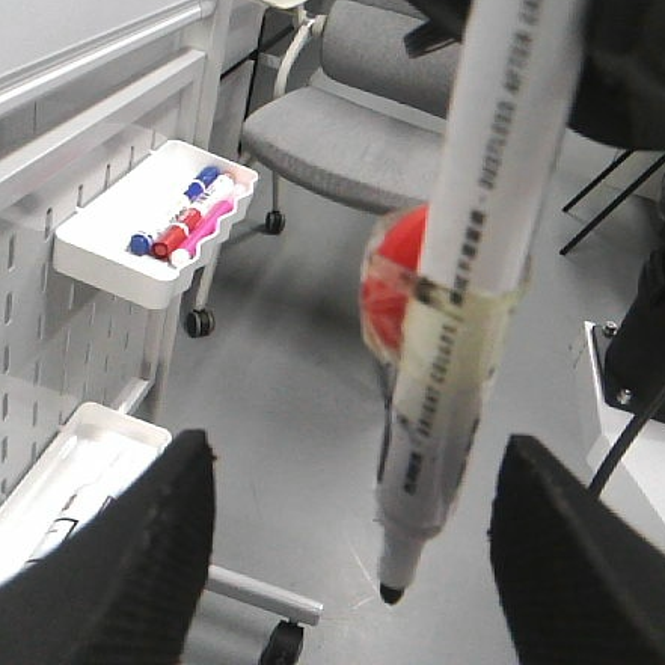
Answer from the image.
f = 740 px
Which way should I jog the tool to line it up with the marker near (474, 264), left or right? Right!
